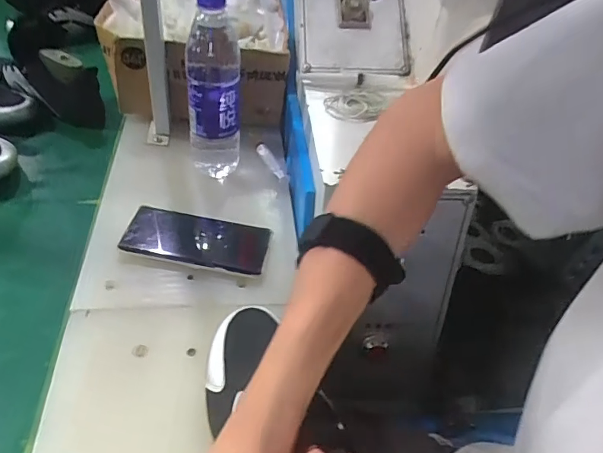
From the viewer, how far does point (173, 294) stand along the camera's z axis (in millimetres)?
482

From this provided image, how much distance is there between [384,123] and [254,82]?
413 millimetres

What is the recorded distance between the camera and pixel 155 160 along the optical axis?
0.632m

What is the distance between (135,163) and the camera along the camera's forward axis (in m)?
0.611

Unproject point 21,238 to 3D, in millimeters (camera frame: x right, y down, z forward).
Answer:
(-359, 16, 588)

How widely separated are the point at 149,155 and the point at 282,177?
0.189 meters

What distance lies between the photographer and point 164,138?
2.228 feet

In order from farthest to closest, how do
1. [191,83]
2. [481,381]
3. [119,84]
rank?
[119,84]
[481,381]
[191,83]

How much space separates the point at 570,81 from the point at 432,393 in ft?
1.614

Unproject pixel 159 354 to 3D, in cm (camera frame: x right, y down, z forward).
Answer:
(-13.2, 11.9, 43.6)

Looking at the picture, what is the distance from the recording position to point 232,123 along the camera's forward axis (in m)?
0.588

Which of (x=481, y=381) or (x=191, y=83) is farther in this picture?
(x=481, y=381)

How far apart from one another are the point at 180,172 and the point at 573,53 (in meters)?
0.478

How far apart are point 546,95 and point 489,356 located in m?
0.436

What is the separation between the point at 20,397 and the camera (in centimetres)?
43.5

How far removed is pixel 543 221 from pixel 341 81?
42.6 centimetres

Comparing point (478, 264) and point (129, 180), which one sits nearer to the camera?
point (129, 180)

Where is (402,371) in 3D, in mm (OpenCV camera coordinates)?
(126, 182, 605)

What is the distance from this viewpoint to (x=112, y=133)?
0.762 metres

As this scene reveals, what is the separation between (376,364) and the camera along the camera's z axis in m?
0.589

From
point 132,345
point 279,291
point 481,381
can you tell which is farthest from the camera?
point 481,381

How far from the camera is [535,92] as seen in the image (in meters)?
0.247
